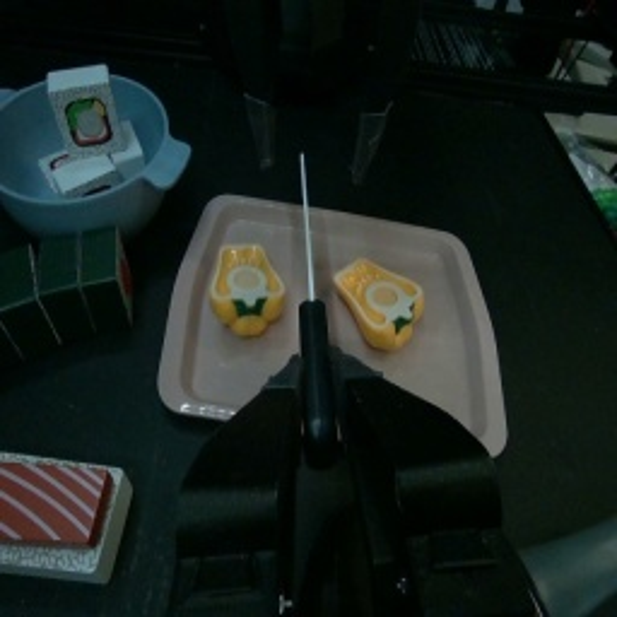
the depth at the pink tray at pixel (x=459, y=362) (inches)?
Estimated at 10.8 inches.

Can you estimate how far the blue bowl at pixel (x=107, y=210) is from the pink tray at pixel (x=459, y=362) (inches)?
Around 9.9 inches.

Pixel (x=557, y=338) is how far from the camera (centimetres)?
It's roughly 29.6 centimetres from the lens.

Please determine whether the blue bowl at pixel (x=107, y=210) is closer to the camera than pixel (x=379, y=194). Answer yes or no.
Yes.

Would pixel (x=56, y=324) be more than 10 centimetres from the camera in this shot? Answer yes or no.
Yes.

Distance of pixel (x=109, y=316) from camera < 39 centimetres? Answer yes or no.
Yes.

